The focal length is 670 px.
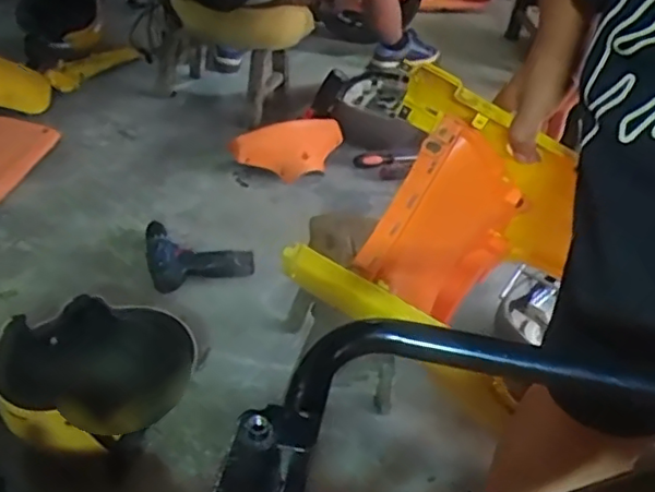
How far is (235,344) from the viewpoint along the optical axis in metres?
1.143

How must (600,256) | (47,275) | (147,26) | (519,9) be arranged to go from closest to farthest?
(600,256), (47,275), (147,26), (519,9)

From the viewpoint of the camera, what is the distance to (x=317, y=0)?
172.0 cm

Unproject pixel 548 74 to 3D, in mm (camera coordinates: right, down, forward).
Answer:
(196, -152, 591)

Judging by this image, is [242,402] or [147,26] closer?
[242,402]

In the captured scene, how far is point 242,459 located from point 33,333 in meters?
0.746

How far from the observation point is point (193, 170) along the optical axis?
1.577m

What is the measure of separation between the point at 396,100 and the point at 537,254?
1.005 meters

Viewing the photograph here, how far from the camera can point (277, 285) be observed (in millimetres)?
1268

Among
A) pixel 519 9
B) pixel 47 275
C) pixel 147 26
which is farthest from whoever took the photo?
pixel 519 9

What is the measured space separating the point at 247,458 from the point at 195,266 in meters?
1.046

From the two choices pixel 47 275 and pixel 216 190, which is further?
pixel 216 190

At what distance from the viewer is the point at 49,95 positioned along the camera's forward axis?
1890 mm

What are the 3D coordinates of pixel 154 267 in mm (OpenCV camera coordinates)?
(-323, 41, 1244)

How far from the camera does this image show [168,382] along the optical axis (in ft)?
3.423

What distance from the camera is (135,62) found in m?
2.134

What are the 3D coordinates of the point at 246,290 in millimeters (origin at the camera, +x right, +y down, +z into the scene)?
(-154, 85, 1268)

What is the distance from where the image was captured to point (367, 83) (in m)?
1.932

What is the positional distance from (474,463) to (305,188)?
812mm

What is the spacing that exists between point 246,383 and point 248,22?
89.3cm

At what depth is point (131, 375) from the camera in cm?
100.7

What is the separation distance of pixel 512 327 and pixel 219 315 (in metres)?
0.517

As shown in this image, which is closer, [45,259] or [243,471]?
[243,471]
